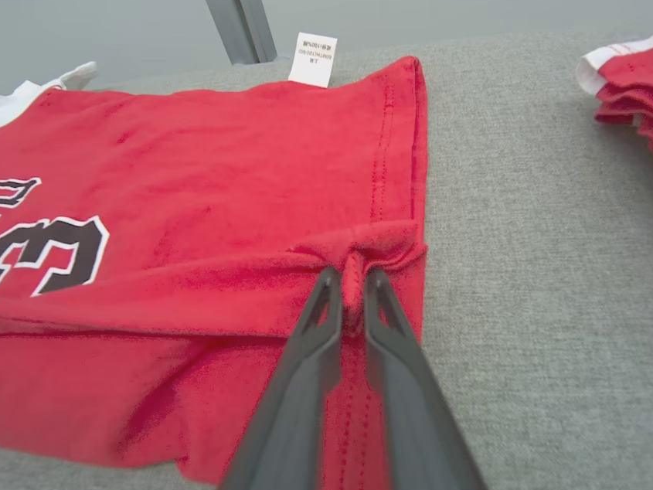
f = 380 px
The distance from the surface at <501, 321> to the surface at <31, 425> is 16.5 centimeters.
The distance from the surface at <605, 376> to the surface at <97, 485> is 16.6 centimeters.
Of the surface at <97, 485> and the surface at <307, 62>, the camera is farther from the surface at <307, 62>.
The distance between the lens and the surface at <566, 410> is 11.1 centimeters.
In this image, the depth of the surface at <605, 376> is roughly 11.5 centimeters.
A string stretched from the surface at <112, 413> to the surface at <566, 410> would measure 14.1 centimeters.
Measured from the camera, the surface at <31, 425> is 12.8 centimeters away.
